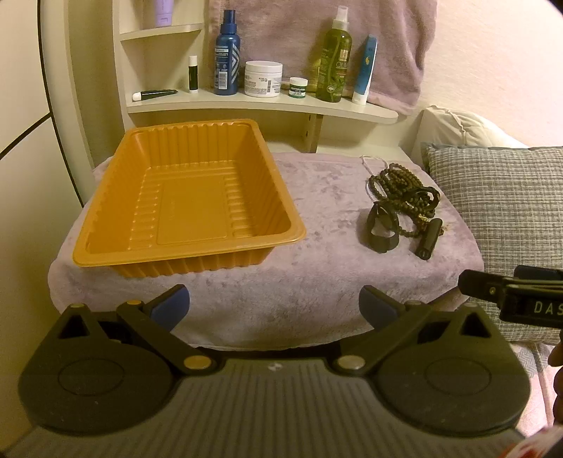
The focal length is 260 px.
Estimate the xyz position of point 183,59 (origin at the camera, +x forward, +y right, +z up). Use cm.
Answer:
(39.9, -17.1, 30.8)

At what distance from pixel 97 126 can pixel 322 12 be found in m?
0.527

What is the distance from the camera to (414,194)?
14.90 inches

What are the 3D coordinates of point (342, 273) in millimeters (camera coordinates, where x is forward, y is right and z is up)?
(281, 75, -55)

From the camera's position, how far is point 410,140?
569 mm

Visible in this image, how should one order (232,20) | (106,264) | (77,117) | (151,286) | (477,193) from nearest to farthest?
(106,264)
(151,286)
(232,20)
(477,193)
(77,117)

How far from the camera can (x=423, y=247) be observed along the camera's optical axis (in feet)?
0.985

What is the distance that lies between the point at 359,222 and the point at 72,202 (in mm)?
637

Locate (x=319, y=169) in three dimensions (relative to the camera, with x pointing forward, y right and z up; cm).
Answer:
(42.7, 7.4, 9.0)

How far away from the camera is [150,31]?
11.07 inches

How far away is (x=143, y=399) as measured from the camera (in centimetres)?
4.1

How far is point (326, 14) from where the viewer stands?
0.344 m

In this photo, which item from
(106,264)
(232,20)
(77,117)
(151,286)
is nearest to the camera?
(106,264)

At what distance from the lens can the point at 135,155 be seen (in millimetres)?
348

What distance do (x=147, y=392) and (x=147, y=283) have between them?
0.244 metres

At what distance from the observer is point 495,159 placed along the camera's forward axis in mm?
351

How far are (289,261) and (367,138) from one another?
1.289ft

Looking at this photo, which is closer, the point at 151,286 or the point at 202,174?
the point at 151,286

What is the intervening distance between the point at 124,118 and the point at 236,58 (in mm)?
220

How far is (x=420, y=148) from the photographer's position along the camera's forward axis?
19.94 inches

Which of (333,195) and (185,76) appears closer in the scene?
(333,195)

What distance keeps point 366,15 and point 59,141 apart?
685 mm
